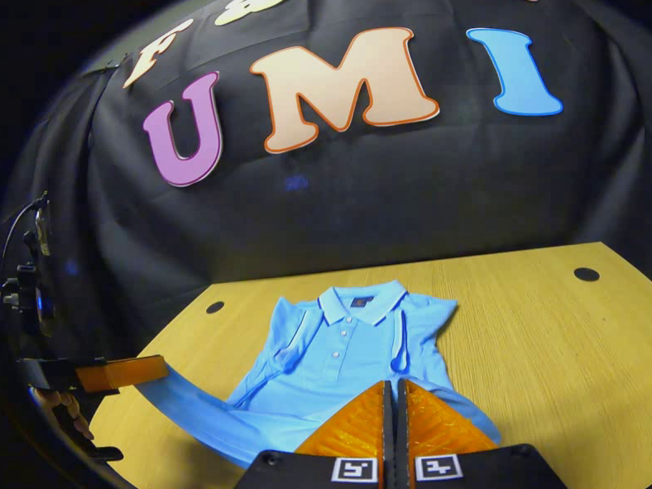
Between the collar near (359, 304) and the point at (349, 259), the distance is 6.3 inches.
The 3D distance between the point at (407, 409) and the point at (357, 294) comes to 16.1 inches.
From the lens, the collar near (359, 304) is about 18.5 inches away.
From the lens, the point at (299, 311) is about 19.5 inches away.
